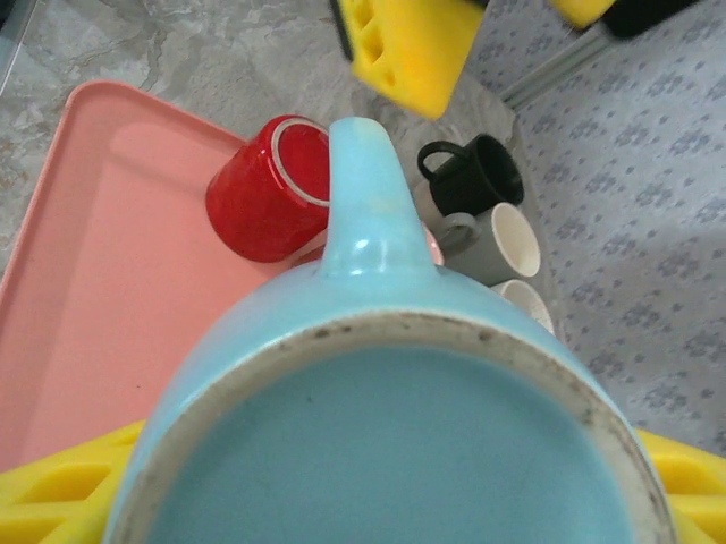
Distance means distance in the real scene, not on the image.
Euclidean distance the spot at pixel <51, 478> to the spot at pixel <345, 93>	51 centimeters
the spot at pixel <682, 229> camera range	62 centimeters
depth to the spot at pixel <345, 93>	51 centimeters
direct distance the spot at pixel <143, 329>–the spot at pixel <474, 481>	28 centimeters
